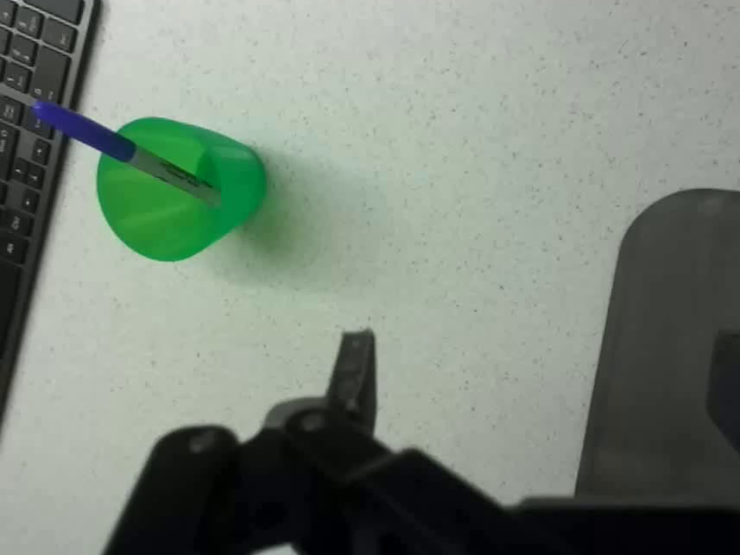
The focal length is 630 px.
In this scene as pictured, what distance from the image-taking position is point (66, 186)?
466 millimetres

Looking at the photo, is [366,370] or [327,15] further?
[327,15]

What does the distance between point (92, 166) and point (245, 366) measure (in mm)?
175

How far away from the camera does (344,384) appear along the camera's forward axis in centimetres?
13.2

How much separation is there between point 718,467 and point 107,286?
0.431 metres

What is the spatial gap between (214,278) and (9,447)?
0.827 feet

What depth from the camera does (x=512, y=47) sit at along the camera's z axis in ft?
1.171

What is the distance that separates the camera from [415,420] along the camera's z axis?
1.418 feet

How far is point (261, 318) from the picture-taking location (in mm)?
447

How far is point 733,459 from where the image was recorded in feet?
1.216

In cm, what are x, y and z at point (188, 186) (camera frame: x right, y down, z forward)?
(-9.9, -5.0, 35.6)

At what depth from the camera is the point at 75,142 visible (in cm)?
45.6

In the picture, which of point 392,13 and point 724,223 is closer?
point 724,223

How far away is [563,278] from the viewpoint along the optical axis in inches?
14.93

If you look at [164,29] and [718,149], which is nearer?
[718,149]

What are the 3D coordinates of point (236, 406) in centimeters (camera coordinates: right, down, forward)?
(-9.7, 9.4, 47.1)

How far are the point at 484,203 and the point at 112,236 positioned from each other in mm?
265

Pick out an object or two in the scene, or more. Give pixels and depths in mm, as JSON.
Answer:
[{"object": "marker", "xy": [87, 132], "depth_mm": 331}]
